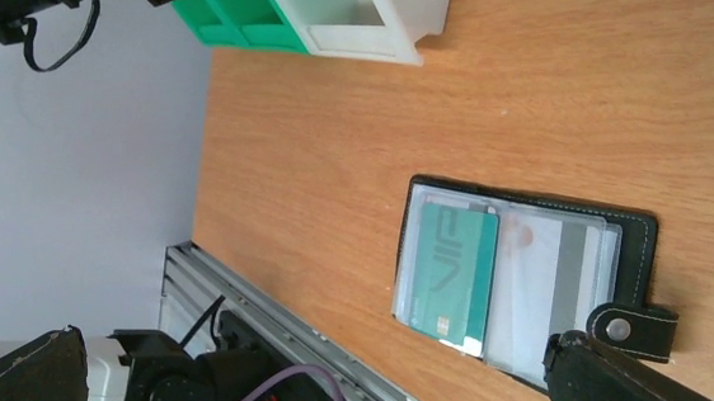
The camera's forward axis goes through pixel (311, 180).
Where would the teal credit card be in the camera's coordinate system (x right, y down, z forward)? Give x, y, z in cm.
(9.0, 3.7, 30.5)
